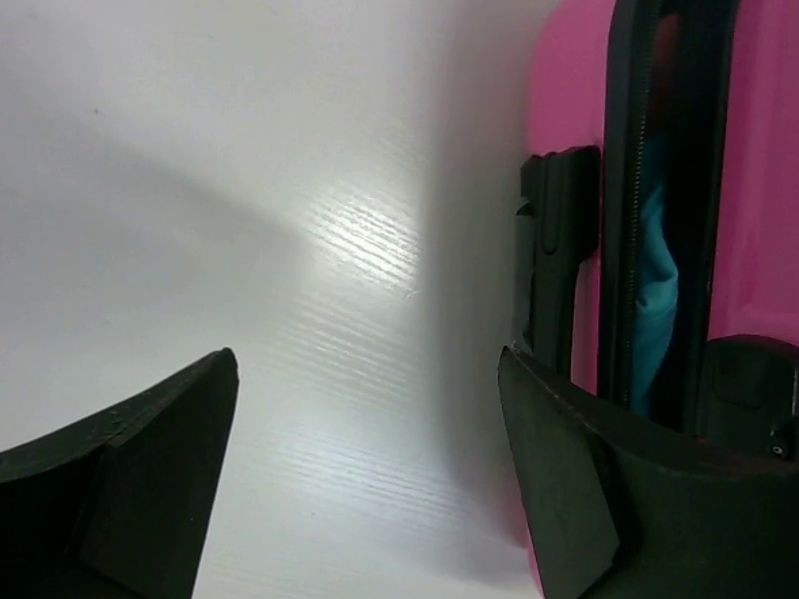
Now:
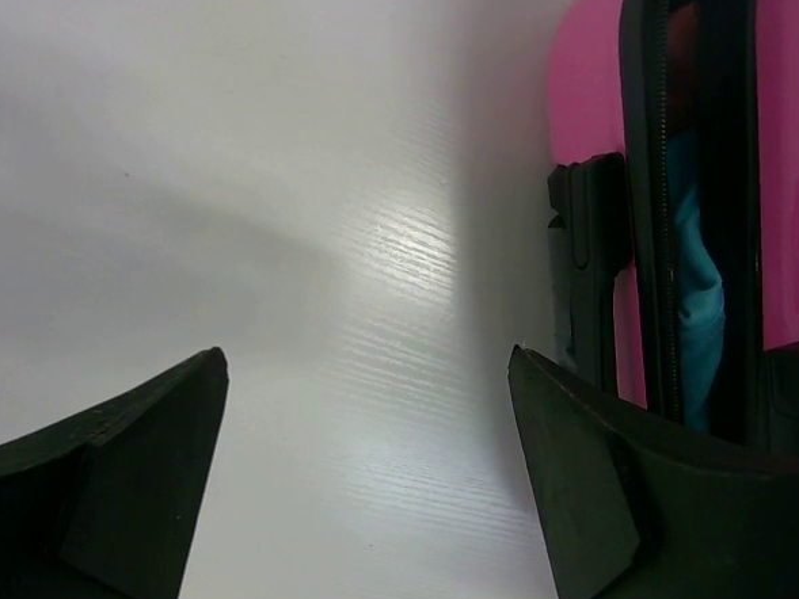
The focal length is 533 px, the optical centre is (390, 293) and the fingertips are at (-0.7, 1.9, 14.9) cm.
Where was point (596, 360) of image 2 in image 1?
[553, 343]
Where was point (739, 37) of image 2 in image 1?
[718, 49]
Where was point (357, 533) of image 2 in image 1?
[300, 500]
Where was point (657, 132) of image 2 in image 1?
[636, 128]
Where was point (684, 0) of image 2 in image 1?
[672, 8]
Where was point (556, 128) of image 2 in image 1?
[535, 118]
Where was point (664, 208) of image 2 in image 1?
[635, 200]
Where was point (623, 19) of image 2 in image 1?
[615, 19]
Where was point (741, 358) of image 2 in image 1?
[686, 347]
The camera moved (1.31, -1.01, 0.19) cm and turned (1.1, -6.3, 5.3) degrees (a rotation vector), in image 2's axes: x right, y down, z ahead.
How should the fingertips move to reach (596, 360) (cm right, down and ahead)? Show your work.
Match in image 1: (553, 343)
Lens distortion: small
With the camera's turn undone = (553, 343) rotated by (-1.1, 6.3, -5.3) degrees = (625, 337)
Shift in x = 625 − 596 = 29 px
Pixels from centre = 625 − 390 = 235 px
Depth = (focal length × move right − pixels from centre × move ahead) ÷ shift = (533 × 1.31 − 235 × 0.19) ÷ 29 = (698.23 − 44.65) ÷ 29 = 653.58 ÷ 29 = 22.5 cm
Right of the camera = (x − centre x) × depth ÷ focal length = (596 − 390) × 22.5 ÷ 533 = 8.7 cm
Down from the camera = (y − centre y) × depth ÷ focal length = (360 − 293) × 22.5 ÷ 533 = 2.8 cm
Offset = (right, down, depth) − fingertips = (8.7, 2.8, 22.5) − (-0.7, 1.9, 14.9) = (9.4, 0.9, 7.6) cm
Would the fingertips close on that exact spot? no
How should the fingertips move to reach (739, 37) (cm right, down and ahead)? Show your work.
Match in image 1: (718, 49)
Lens distortion: small
With the camera's turn undone = (718, 49) rotated by (-1.1, 6.3, -5.3) degrees = (775, 9)
Shift in x = 775 − 739 = 36 px
Pixels from centre = 775 − 390 = 385 px
Depth = (focal length × move right − pixels from centre × move ahead) ÷ shift = (533 × 1.31 − 385 × 0.19) ÷ 36 = (698.23 − 73.15) ÷ 36 = 625.08 ÷ 36 = 17.4 cm
Right of the camera ≈ 11.6 cm
Down from the camera ≈ -8.5 cm
Offset = (right, down, depth) − fingertips = (11.6, -8.5, 17.4) − (-0.7, 1.9, 14.9) = (12.3, -10.4, 2.5) cm
Would the fingertips close on that exact spot? no
